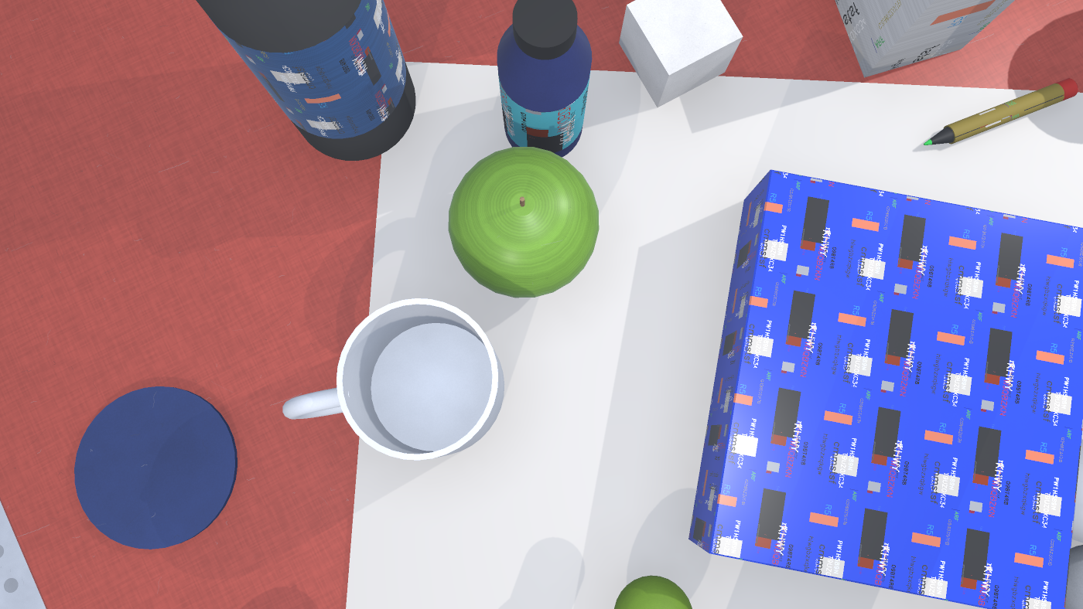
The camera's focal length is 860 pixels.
measured distance the block located at <678, 44> to the mug located at <413, 382> (centimeters)	24.6
the surface at <787, 542> distance to camera (centimeters)	43.1
the bottle located at <544, 76> z-depth (centimeters)	41.5
3D distance between the surface at <227, 598> and the coaster located at <155, 467> (centimeters)	8.6
the block located at <678, 44> distance from lens (centimeters)	48.5
camera depth of the surface at <227, 598> (centimeters)	48.8
the mug located at <413, 382> depth (centimeters)	50.0
viewer distance to the coaster located at <155, 467> (centimeters)	49.5
